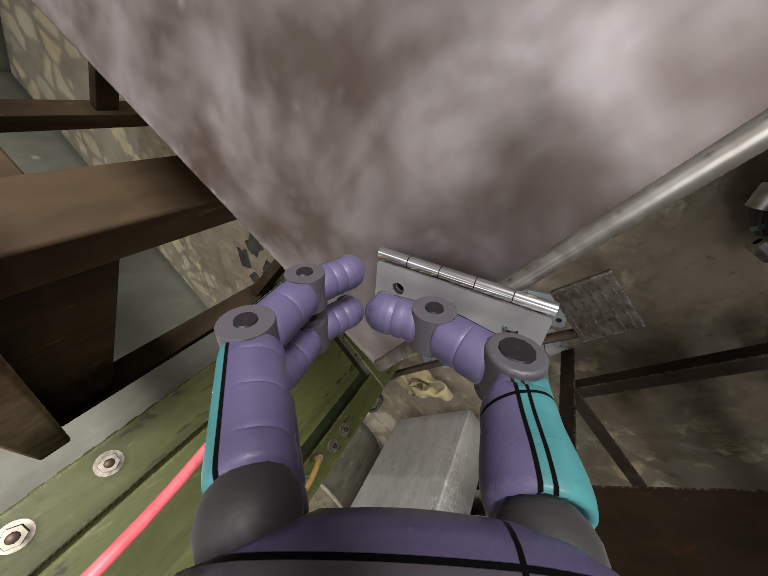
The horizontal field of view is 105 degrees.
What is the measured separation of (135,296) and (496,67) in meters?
1.861

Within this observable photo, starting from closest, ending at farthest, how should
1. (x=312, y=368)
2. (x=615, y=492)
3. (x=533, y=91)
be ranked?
(x=533, y=91) → (x=615, y=492) → (x=312, y=368)

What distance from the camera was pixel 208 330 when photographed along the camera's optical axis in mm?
812

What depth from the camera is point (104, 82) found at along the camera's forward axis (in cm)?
82.9

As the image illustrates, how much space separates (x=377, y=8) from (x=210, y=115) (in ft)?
0.255

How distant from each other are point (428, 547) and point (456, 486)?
3.253 ft

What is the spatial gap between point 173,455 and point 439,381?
29.70 inches

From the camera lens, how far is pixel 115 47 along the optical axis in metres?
0.121

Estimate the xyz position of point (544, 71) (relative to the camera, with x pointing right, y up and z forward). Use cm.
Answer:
(3.4, 4.6, 6.2)

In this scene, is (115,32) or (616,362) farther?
(616,362)

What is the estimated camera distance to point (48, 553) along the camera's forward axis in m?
0.377

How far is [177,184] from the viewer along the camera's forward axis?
264 millimetres

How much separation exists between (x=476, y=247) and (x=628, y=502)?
503 millimetres

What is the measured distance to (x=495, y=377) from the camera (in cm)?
6.3

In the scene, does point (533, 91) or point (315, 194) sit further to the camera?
point (315, 194)

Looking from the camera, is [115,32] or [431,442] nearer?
[115,32]

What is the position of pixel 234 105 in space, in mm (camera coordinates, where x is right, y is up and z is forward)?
(-54, 66, 106)

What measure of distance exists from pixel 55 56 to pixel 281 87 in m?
1.967

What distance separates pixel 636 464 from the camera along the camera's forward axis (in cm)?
81.1

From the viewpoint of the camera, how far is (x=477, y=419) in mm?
1019

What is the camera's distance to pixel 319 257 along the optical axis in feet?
0.397

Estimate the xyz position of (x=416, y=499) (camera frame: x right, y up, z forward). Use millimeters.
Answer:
(92, -598, 831)

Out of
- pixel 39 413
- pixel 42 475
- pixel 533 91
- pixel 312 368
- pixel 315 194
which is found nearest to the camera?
pixel 533 91
